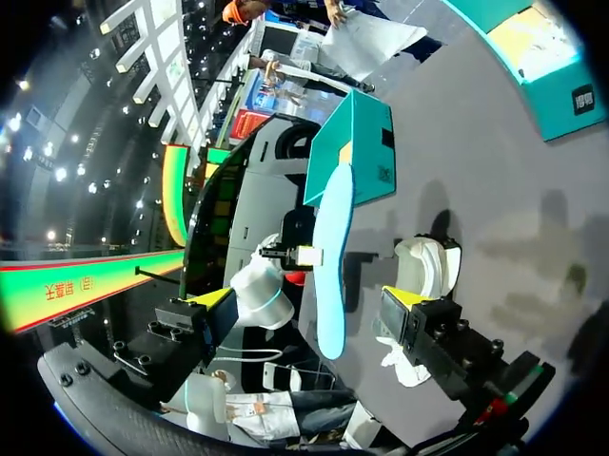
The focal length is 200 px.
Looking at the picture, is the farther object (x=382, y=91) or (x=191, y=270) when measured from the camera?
(x=191, y=270)

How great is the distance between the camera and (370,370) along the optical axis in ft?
1.330

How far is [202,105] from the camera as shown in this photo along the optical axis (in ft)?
20.277

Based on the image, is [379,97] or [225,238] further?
[225,238]

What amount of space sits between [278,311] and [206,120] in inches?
316.90

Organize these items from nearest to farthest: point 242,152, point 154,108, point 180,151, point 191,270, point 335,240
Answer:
point 335,240
point 191,270
point 242,152
point 154,108
point 180,151

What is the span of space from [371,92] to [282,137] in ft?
4.658

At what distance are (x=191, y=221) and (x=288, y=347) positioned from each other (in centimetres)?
223.7

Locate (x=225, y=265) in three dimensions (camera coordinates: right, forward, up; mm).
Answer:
(-1025, 2370, -585)

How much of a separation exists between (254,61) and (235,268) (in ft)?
8.171

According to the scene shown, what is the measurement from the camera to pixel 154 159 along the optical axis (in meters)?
5.162

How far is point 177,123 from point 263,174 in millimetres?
5861

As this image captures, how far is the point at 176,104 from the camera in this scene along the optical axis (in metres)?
5.147

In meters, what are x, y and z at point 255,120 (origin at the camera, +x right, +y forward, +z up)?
(-1.813, 6.361, 3.515)

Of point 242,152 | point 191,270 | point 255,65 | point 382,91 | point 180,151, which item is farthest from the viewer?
point 180,151

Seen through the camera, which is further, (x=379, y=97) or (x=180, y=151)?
(x=180, y=151)

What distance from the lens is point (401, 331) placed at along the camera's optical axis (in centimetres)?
7.8

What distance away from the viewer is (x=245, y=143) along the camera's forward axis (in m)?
2.645

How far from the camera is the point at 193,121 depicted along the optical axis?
20.063 ft

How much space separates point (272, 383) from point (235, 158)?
304.2cm

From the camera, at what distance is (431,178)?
0.372 meters

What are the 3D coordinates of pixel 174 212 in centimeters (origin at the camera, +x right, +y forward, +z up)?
(-433.0, 559.4, 23.5)

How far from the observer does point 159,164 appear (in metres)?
5.398
